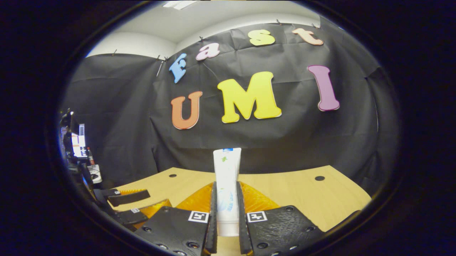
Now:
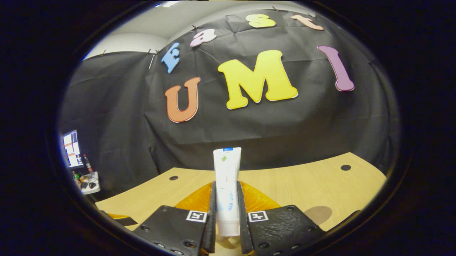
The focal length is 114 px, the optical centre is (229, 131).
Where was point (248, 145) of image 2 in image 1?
hidden
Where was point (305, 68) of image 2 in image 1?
[293, 89]
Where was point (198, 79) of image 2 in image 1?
[201, 93]
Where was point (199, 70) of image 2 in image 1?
[202, 85]
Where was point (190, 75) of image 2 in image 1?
[193, 88]
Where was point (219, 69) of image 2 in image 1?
[218, 86]
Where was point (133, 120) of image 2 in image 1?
[139, 122]
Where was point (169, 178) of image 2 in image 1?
[169, 175]
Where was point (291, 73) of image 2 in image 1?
[279, 93]
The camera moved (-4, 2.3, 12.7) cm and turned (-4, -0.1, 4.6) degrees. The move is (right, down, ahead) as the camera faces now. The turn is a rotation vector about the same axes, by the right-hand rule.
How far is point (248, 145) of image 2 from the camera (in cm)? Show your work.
Same point in image 1: hidden, so can't triangulate
Depth by eye: about 55.0 cm
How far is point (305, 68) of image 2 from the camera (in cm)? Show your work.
Same point in image 1: (293, 89)
Lens distortion: too large to triangulate
Depth by eye: about 37.6 cm
